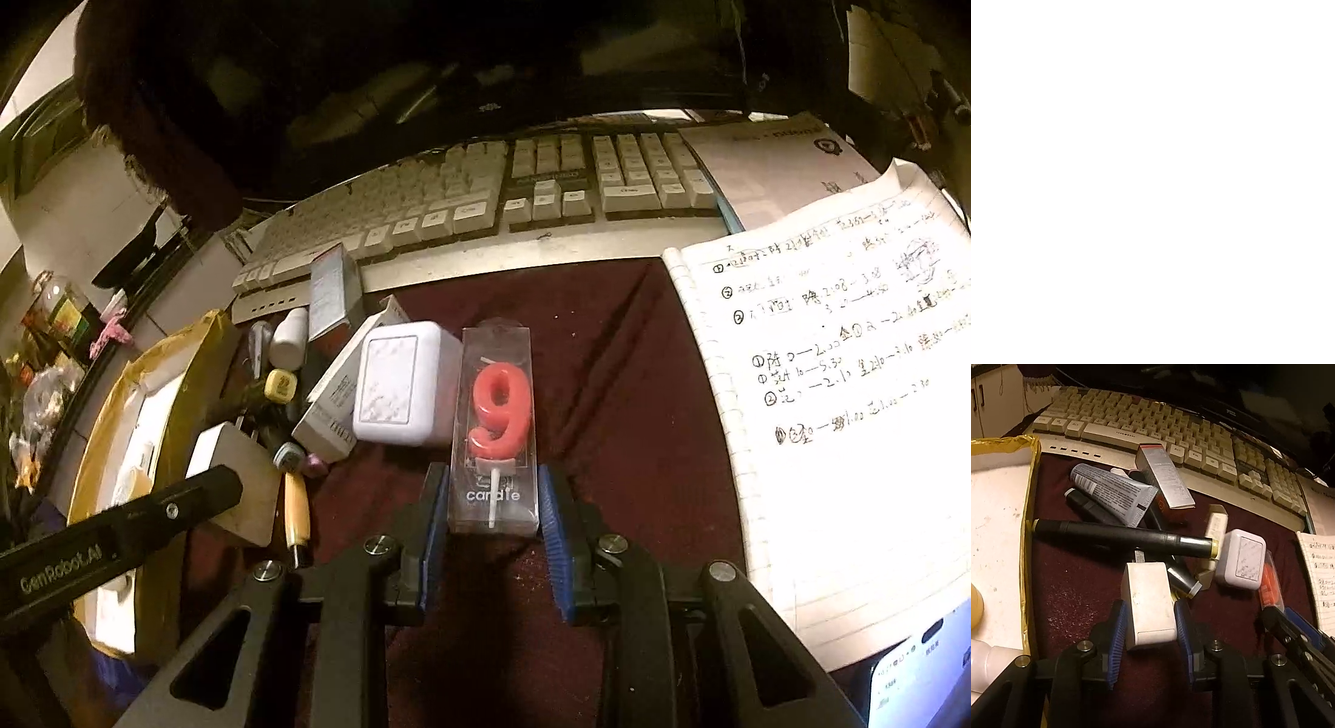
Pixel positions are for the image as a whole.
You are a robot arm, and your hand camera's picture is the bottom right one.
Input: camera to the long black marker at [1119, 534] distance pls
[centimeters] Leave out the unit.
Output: 14.6
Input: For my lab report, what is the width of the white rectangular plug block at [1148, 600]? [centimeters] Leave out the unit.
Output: 2.5
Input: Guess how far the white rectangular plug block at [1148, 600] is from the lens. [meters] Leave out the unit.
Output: 0.113
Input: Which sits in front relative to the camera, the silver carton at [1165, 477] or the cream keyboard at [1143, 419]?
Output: silver carton
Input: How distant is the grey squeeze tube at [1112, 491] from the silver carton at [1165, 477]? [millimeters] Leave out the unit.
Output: 57
